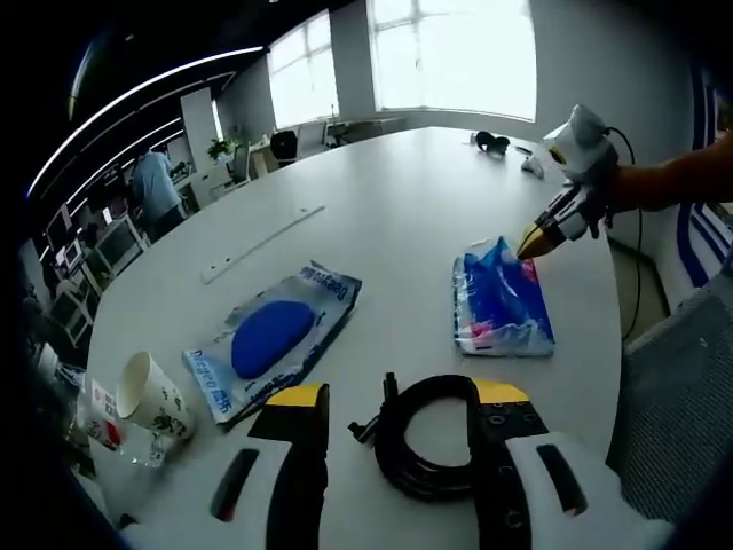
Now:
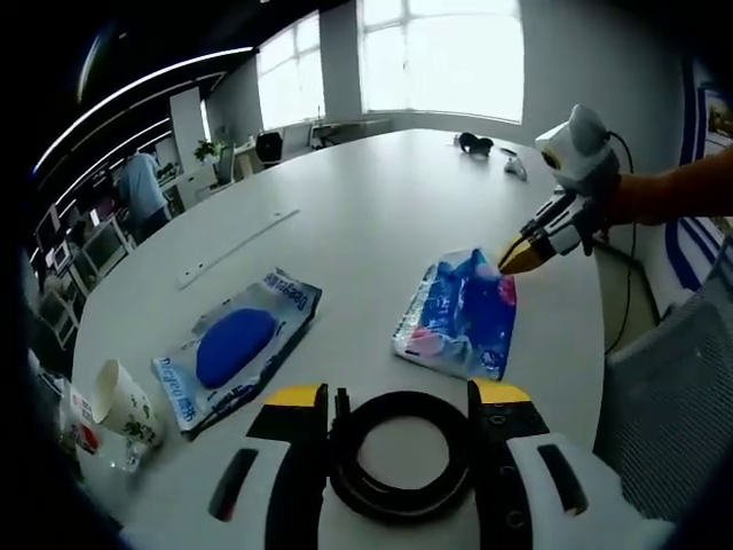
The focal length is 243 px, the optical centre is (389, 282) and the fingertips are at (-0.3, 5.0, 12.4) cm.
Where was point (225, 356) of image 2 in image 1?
[262, 347]
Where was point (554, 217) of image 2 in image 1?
[563, 207]
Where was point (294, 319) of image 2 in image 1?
[335, 309]
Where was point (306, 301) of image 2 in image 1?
[346, 292]
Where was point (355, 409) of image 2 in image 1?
[402, 392]
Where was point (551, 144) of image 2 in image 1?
[557, 142]
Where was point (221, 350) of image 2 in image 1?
[258, 341]
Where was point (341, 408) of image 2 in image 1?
[390, 391]
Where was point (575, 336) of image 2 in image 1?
[594, 321]
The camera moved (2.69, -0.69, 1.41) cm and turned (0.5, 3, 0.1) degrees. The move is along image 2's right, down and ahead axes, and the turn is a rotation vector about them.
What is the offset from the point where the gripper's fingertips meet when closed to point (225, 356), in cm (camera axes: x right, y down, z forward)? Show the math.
Same point in image 1: (262, 347)
Lens distortion: too large to triangulate
Estimated depth ≈ 19.9 cm
Right of the camera ≈ -16.8 cm
Down from the camera ≈ 7.7 cm
Offset = (right, down, depth) − fingertips = (-16.8, 7.7, 19.9) − (-0.3, 5.0, 12.4) = (-16.5, 2.7, 7.5) cm
If I closed now, would that point be between the fingertips? no
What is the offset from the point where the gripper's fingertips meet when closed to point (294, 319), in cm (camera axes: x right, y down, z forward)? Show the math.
Same point in image 1: (335, 309)
Lens distortion: too large to triangulate
Estimated depth ≈ 23.6 cm
Right of the camera ≈ -9.7 cm
Down from the camera ≈ 3.8 cm
Offset = (right, down, depth) − fingertips = (-9.7, 3.8, 23.6) − (-0.3, 5.0, 12.4) = (-9.4, -1.2, 11.2) cm
If I closed now, would that point be between the fingertips? no
